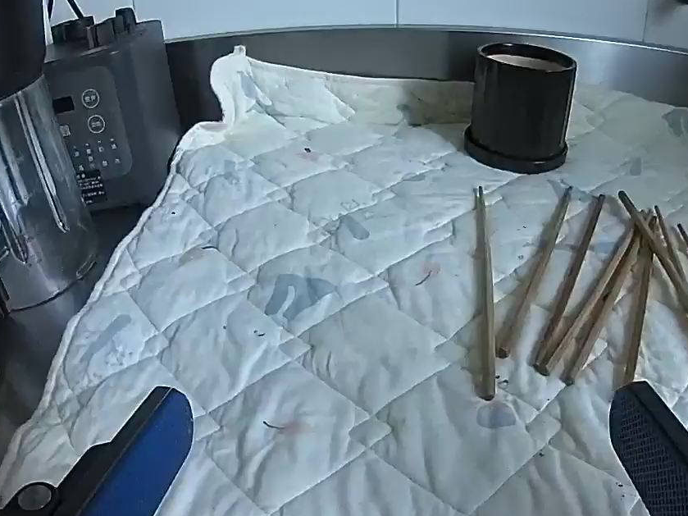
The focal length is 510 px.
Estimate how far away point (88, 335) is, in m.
0.29
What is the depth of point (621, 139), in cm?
57.9
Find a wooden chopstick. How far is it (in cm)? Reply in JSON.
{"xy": [509, 338], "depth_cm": 31.3}
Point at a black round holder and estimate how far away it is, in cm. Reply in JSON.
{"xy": [522, 83], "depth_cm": 45.6}
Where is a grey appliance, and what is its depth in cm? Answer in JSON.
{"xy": [108, 71], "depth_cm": 37.1}
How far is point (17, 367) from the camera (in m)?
0.28
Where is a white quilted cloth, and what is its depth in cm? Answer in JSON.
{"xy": [349, 497], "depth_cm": 22.5}
